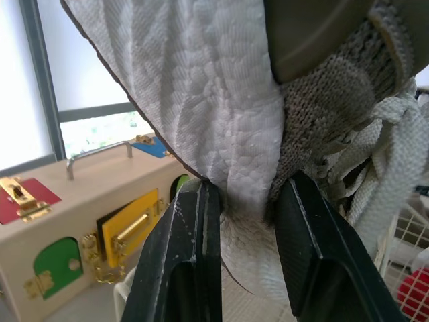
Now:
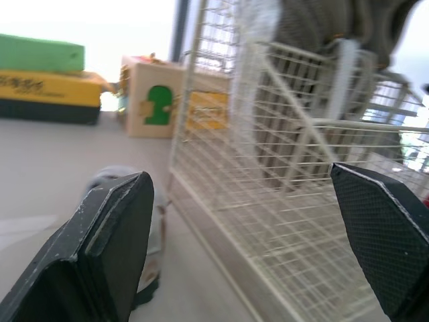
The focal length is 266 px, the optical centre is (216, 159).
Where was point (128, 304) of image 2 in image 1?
on the gripper
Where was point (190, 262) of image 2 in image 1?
out of view
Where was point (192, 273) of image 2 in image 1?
out of view
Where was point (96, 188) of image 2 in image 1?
on the gripper
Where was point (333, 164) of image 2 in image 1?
on the gripper
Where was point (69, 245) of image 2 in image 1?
on the gripper
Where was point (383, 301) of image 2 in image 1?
on the gripper
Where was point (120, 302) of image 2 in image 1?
on the gripper
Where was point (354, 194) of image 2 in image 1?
on the gripper
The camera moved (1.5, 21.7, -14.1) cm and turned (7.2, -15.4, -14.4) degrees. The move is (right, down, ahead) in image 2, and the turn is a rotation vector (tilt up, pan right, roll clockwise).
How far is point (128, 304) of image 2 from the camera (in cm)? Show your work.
Match in image 1: it moves with the camera, so can't triangulate
Depth by eye ≈ 6.9 cm
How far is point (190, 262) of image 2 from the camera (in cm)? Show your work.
Match in image 1: out of view, so can't triangulate
Depth by eye ≈ 23.2 cm
